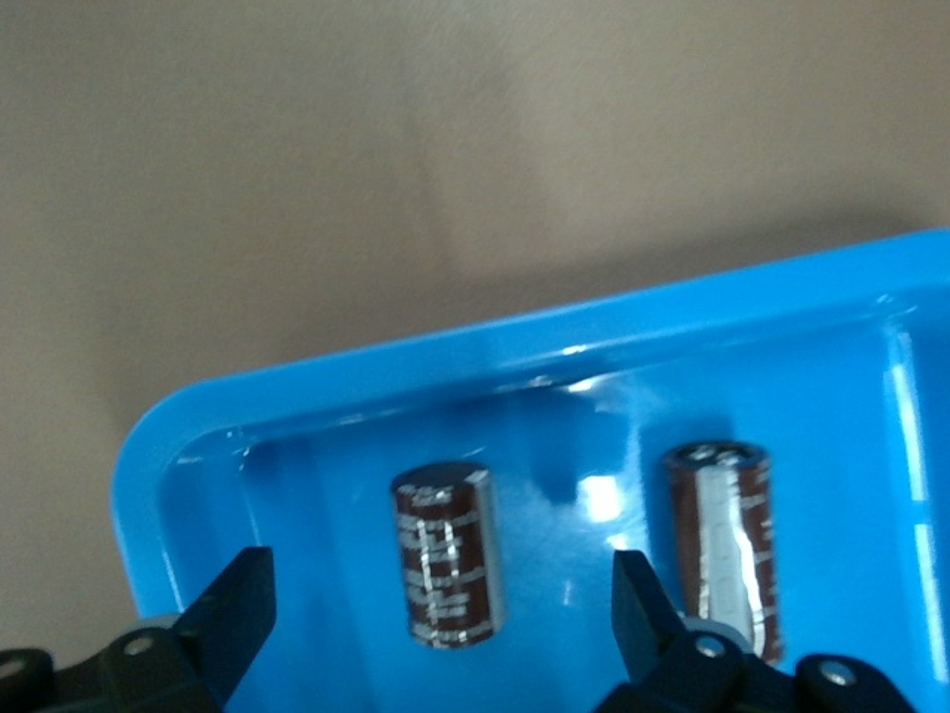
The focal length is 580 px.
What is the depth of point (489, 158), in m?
0.174
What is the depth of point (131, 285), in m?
0.179
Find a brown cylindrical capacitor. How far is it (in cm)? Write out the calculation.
Pixel: (443, 498)
Edges: (403, 559), (496, 550)
Size in pixels = √((496 - 403)² + (559 - 550)²) = 93 px
Physical size ≈ 2.6 cm
Distance from the camera = focal length × physical size / size in pixels = 580 × 2.6 / 93 = 16.2 cm
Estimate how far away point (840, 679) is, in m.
0.093
